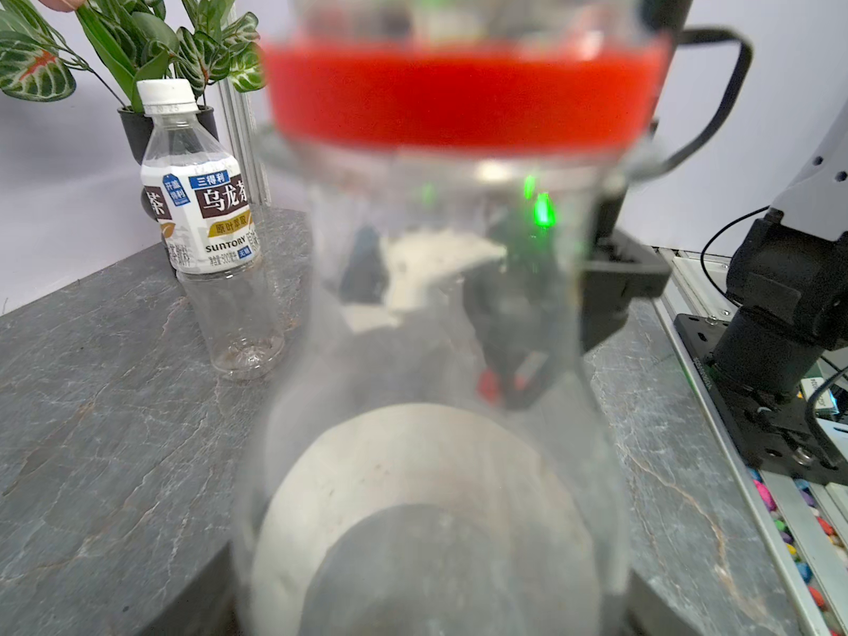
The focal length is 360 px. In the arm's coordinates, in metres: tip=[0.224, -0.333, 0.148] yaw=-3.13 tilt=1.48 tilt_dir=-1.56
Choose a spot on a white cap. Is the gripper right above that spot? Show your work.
White cap: at (166, 96)
Going straight down, the gripper lands: below the image
Error right in the image ≈ -0.145 m
Error up in the image ≈ 0.195 m
Image right, in the arm's axes = (cos(yaw), sin(yaw)) = (cos(-3.13), sin(-3.13)) = (-1.000, -0.012)
Image up, in the arm's axes = (-sin(yaw), cos(yaw)) = (0.012, -1.000)
Move = error right × image right + error up × image up = -0.145 × (-1.000, -0.012) + 0.195 × (0.012, -1.000) = (0.147, -0.193) m
New position = tip + move = (0.224, -0.333) + (0.147, -0.193) = (0.371, -0.526) m
Length of the move = √(0.147² + (-0.193)²) = 0.243 m
Lined up (within 0.02 m)? 0.243 ≥ 0.02, so no
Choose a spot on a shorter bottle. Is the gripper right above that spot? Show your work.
Shorter bottle: at (191, 177)
Going straight down, the gripper lands: below the image
Error right in the image ≈ -0.139 m
Error up in the image ≈ 0.185 m
Image right, in the arm's axes = (cos(yaw), sin(yaw)) = (cos(-3.13), sin(-3.13)) = (-1.000, -0.012)
Image up, in the arm's axes = (-sin(yaw), cos(yaw)) = (0.012, -1.000)
Move = error right × image right + error up × image up = -0.139 × (-1.000, -0.012) + 0.185 × (0.012, -1.000) = (0.141, -0.183) m
New position = tip + move = (0.224, -0.333) + (0.141, -0.183) = (0.365, -0.516) m
Length of the move = √(0.141² + (-0.183)²) = 0.231 m
Lined up (within 0.02 m)? 0.231 ≥ 0.02, so no
